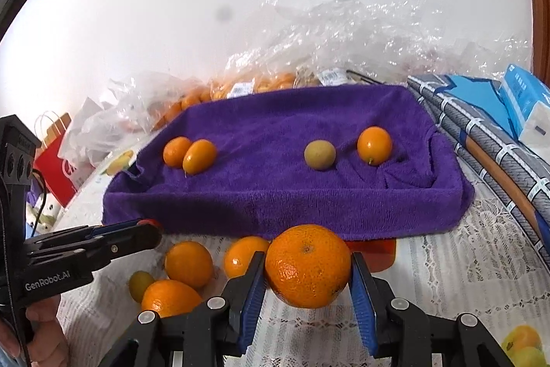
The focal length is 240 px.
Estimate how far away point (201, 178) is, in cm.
22.9
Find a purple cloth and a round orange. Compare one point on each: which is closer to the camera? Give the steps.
Purple cloth: pixel (212, 200), depth ~ 15.9 cm
Round orange: pixel (306, 260), depth ~ 9.9 cm
Depths: 9.9 < 15.9
Closer to the camera: round orange
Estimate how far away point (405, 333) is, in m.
0.061
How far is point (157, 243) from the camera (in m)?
0.149
